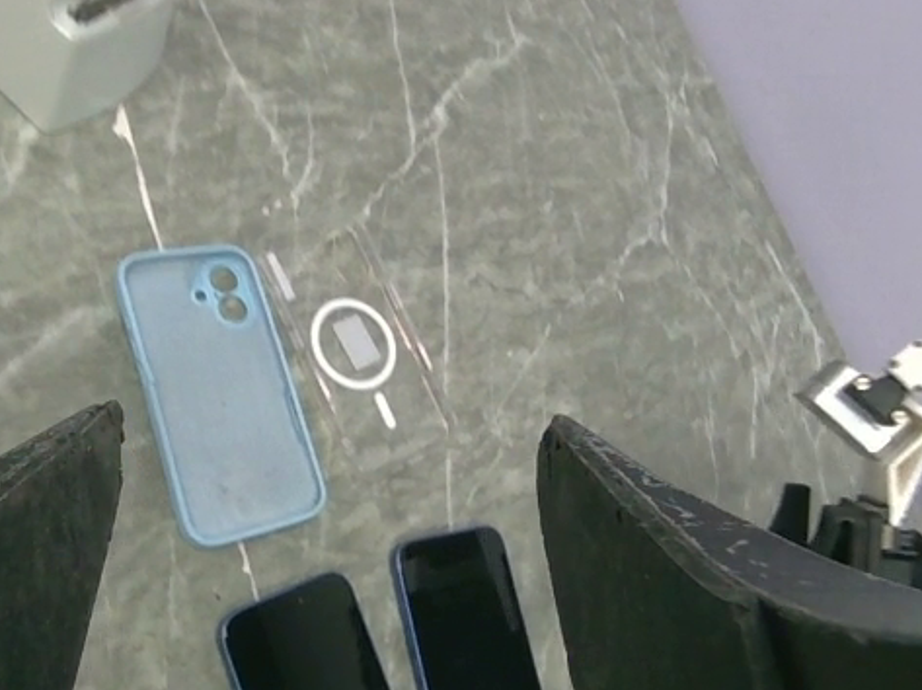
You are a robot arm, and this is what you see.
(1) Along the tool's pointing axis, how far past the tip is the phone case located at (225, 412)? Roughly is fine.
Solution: 15cm from the fingertips.
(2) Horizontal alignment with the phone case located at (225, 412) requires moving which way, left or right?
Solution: My answer: left.
